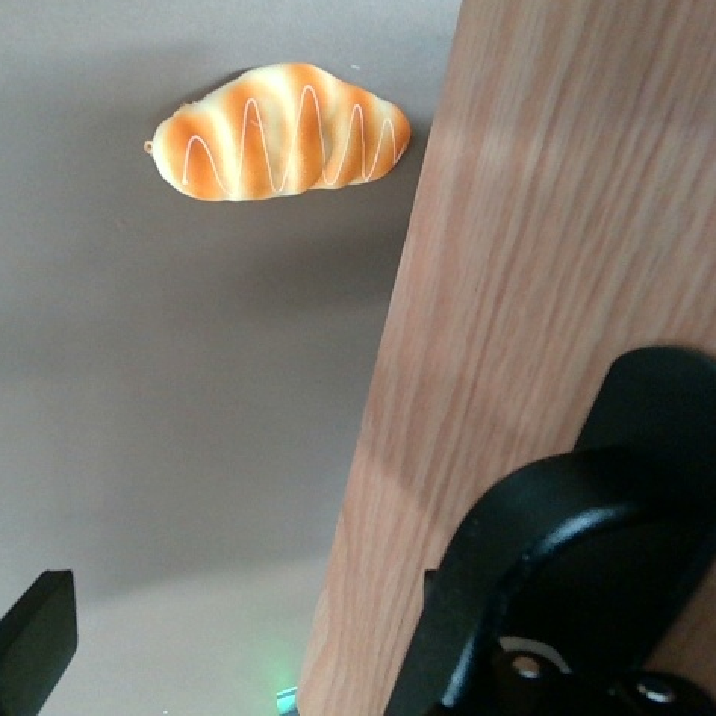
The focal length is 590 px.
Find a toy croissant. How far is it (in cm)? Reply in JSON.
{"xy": [288, 129], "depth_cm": 27.5}
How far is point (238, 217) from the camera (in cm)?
32.8
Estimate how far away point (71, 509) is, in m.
0.39
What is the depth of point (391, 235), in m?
0.36
